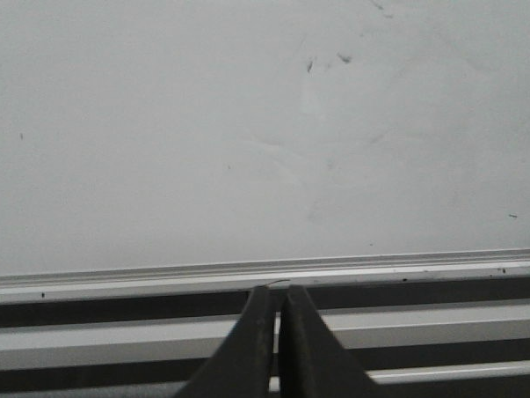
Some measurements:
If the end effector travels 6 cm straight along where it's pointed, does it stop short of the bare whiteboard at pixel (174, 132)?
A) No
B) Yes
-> B
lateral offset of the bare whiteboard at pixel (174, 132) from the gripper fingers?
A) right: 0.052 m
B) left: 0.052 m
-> B
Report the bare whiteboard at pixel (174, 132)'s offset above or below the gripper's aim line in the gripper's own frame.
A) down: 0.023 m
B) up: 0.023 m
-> B
